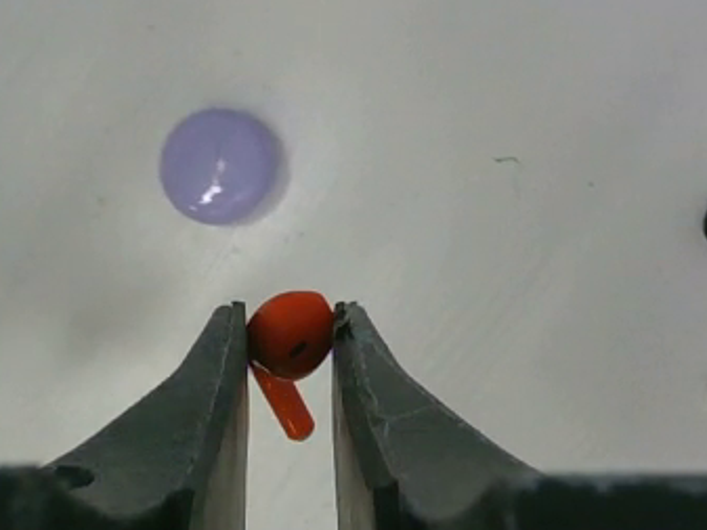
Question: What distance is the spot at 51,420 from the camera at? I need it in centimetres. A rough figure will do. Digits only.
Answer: 37

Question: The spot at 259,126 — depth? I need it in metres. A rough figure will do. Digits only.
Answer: 0.34

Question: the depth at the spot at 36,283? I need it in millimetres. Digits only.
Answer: 366

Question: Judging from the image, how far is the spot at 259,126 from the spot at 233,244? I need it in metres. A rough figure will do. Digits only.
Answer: 0.05

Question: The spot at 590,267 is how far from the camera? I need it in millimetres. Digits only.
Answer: 333

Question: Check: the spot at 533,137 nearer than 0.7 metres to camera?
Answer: yes

